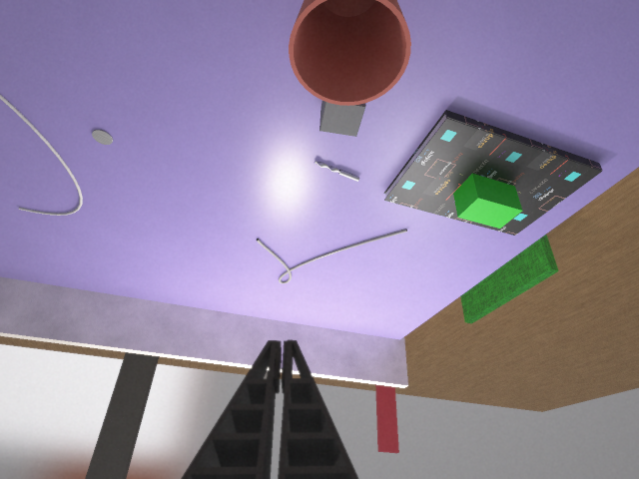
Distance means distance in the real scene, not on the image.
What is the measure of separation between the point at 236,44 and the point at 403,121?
18.1cm

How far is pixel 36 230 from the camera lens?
0.618 metres

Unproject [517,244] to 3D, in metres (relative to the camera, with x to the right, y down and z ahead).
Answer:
(0.295, 0.008, 0.595)

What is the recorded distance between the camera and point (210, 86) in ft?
1.289

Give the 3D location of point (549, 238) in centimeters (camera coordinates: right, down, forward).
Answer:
(122.7, -0.8, 213.4)

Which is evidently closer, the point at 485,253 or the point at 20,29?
the point at 20,29

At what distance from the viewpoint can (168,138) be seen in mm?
451

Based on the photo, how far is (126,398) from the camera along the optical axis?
1753 millimetres

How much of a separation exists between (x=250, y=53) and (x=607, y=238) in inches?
93.07

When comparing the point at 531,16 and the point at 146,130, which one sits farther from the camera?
the point at 146,130

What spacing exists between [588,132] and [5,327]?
933 millimetres

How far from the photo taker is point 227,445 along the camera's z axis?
10.8 centimetres

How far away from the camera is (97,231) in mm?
613

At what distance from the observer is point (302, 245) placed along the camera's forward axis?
0.623m

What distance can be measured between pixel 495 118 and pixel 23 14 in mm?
444

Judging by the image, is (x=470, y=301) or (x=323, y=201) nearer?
(x=323, y=201)

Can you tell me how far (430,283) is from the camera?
70.6 centimetres
